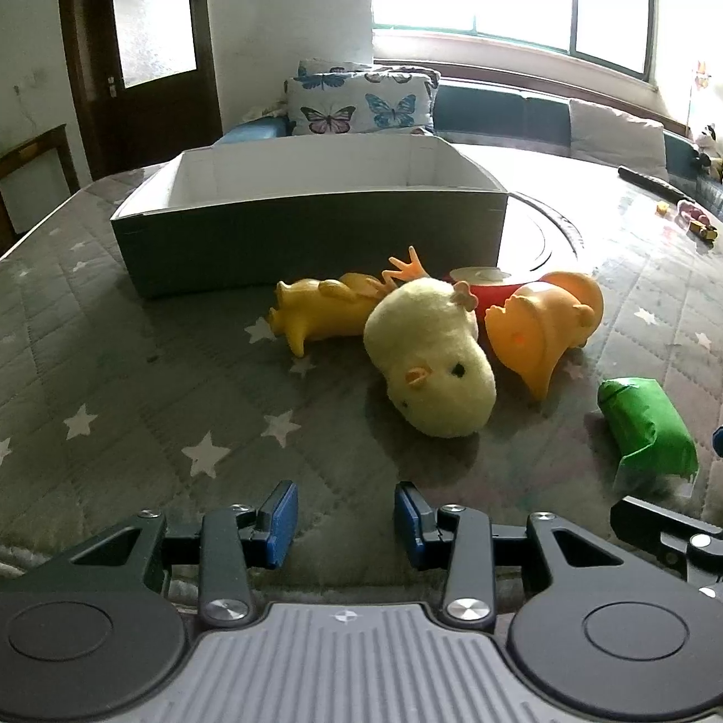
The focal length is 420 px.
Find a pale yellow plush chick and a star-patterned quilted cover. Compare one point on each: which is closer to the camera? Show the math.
Pale yellow plush chick: at (434, 367), depth ≈ 16.9 cm
Star-patterned quilted cover: at (95, 390), depth ≈ 22.5 cm
Depths: 16.9 < 22.5
Answer: pale yellow plush chick
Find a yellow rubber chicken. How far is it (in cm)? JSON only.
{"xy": [323, 317], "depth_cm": 21.3}
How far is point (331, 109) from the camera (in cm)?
134.6
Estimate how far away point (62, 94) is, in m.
1.469
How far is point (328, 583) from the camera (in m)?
0.148
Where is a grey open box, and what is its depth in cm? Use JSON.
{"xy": [312, 234], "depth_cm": 25.5}
